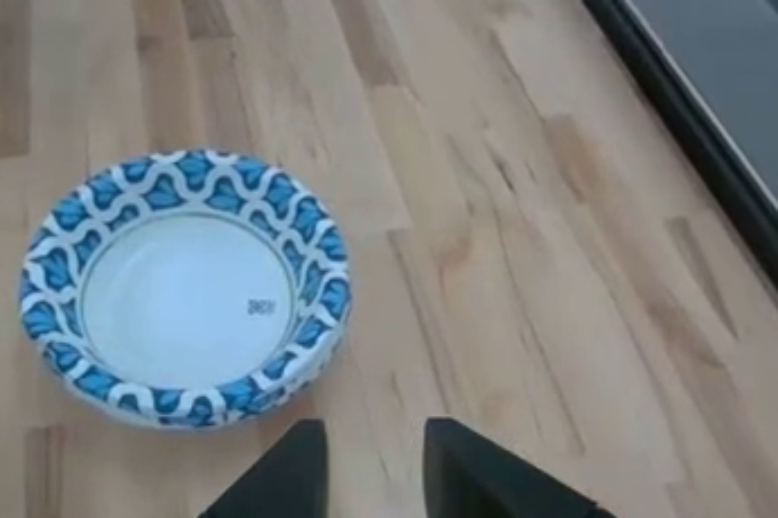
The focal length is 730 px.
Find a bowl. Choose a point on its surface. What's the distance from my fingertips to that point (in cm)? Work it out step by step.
Where the fingertips would meet: at (375, 443), depth ≈ 10.9 cm
Bowl: at (183, 293), depth ≈ 45.6 cm
Ahead = object depth − fingertip depth = 45.6 − 10.9 = 34.7 cm
Right of the fingertips ≈ -8.5 cm
Down from the fingertips ≈ -3.4 cm
Straight-line distance = √(ahead² + right² + down²) = √(34.7² + (-8.5)² + (-3.4)²) = 35.9 cm
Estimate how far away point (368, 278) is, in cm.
48.4
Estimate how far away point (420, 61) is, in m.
0.610
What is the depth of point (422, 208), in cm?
52.0
